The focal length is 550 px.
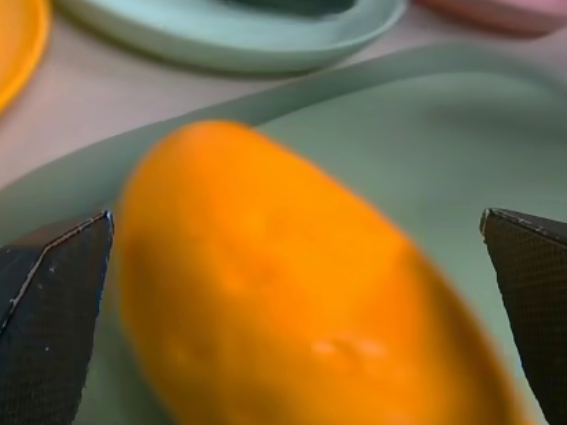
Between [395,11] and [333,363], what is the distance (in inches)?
7.76

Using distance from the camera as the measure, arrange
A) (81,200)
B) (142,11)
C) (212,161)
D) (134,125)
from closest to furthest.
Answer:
(212,161) < (81,200) < (134,125) < (142,11)

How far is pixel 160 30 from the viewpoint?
190mm

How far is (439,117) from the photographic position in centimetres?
23.9

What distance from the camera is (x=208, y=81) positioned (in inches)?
8.36

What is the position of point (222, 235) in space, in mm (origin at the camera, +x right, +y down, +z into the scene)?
(-11, 4, 95)

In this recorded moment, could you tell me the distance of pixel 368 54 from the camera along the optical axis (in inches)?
10.09

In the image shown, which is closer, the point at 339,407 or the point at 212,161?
the point at 339,407

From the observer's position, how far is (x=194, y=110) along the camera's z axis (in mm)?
199

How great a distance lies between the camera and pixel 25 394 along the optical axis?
66 mm

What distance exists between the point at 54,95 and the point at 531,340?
168 mm

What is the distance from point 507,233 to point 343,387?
39 millimetres

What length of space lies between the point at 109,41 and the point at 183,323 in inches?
6.27

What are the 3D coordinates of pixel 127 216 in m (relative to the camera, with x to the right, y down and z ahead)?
(-0.031, 0.001, 0.107)

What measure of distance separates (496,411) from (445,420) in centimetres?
1.1

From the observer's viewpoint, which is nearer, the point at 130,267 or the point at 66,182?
the point at 130,267

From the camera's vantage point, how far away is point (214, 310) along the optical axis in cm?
8.9

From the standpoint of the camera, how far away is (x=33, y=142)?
0.169 m

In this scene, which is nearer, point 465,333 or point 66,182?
point 465,333

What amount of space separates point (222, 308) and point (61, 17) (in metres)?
0.179

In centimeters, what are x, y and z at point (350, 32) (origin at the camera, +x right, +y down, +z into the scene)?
(3.1, -8.3, 24.8)

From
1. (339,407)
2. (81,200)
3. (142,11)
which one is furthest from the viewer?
(142,11)

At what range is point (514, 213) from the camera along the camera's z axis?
96 millimetres
